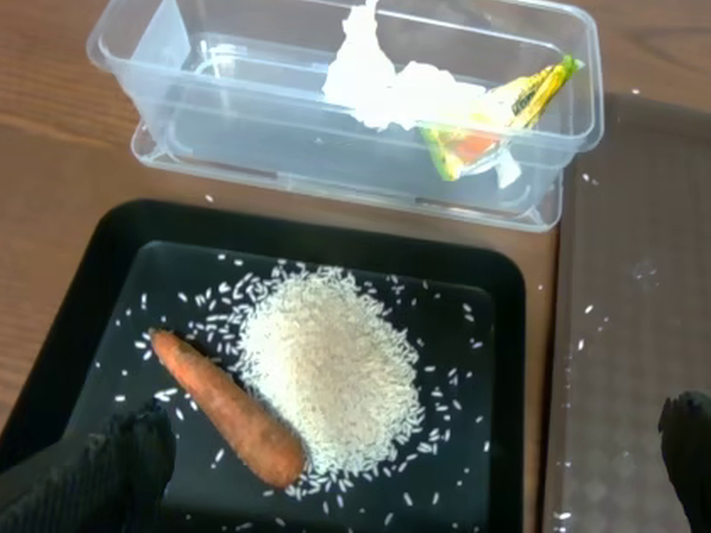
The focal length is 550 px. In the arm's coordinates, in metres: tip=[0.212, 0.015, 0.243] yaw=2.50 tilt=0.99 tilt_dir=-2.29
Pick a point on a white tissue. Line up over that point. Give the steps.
White tissue: at (374, 76)
Where the gripper would land: (355, 512)
Offset right in the picture ≈ -0.005 m (measured parallel to the ground, though from here the point appears right of the landing spot)
Offset up in the picture ≈ 0.302 m
Picture right, in the arm's axes = (cos(yaw), sin(yaw)) = (cos(2.50), sin(2.50)) = (-0.801, 0.598)
Picture up, in the arm's axes = (-sin(yaw), cos(yaw)) = (-0.598, -0.801)
Move = offset right × picture right + offset up × picture up = -0.005 × (-0.801, 0.598) + 0.302 × (-0.598, -0.801) = (-0.177, -0.245) m
Target = tip + move = (0.212, 0.015) + (-0.177, -0.245) = (0.035, -0.230) m
Length of the move = √((-0.177)² + (-0.245)²) = 0.302 m
Lined up before the move (within 0.02 m)? 0.302 ≥ 0.02, so no
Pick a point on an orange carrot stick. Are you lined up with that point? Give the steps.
Orange carrot stick: at (222, 408)
Where the gripper would land: (355, 512)
Offset right in the picture ≈ -0.078 m
Offset up in the picture ≈ 0.049 m
Picture right, in the arm's axes = (cos(yaw), sin(yaw)) = (cos(2.50), sin(2.50)) = (-0.801, 0.598)
Picture up, in the arm's axes = (-sin(yaw), cos(yaw)) = (-0.598, -0.801)
Move = offset right × picture right + offset up × picture up = -0.078 × (-0.801, 0.598) + 0.049 × (-0.598, -0.801) = (0.033, -0.086) m
Target = tip + move = (0.212, 0.015) + (0.033, -0.086) = (0.245, -0.071) m
Length of the move = √(0.033² + (-0.086)²) = 0.092 m
Lined up (within 0.02 m)? 0.092 ≥ 0.02, so no
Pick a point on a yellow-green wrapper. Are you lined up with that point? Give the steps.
Yellow-green wrapper: at (520, 98)
Where the gripper would land: (355, 512)
Offset right in the picture ≈ 0.106 m
Offset up in the picture ≈ 0.279 m
Picture right, in the arm's axes = (cos(yaw), sin(yaw)) = (cos(2.50), sin(2.50)) = (-0.801, 0.598)
Picture up, in the arm's axes = (-sin(yaw), cos(yaw)) = (-0.598, -0.801)
Move = offset right × picture right + offset up × picture up = 0.106 × (-0.801, 0.598) + 0.279 × (-0.598, -0.801) = (-0.252, -0.160) m
Target = tip + move = (0.212, 0.015) + (-0.252, -0.160) = (-0.040, -0.145) m
Length of the move = √((-0.252)² + (-0.160)²) = 0.299 m
Lined up (within 0.02 m)? 0.299 ≥ 0.02, so no
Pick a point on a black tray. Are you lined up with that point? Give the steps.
Black tray: at (90, 330)
Where the gripper would land: (355, 512)
Offset right in the picture ≈ -0.168 m
Offset up in the picture ≈ 0.095 m
Picture right, in the arm's axes = (cos(yaw), sin(yaw)) = (cos(2.50), sin(2.50)) = (-0.801, 0.598)
Picture up, in the arm's axes = (-sin(yaw), cos(yaw)) = (-0.598, -0.801)
Move = offset right × picture right + offset up × picture up = -0.168 × (-0.801, 0.598) + 0.095 × (-0.598, -0.801) = (0.078, -0.177) m
Target = tip + move = (0.212, 0.015) + (0.078, -0.177) = (0.290, -0.162) m
Length of the move = √(0.078² + (-0.177)²) = 0.193 m
Lined up (within 0.02 m)? 0.193 ≥ 0.02, so no
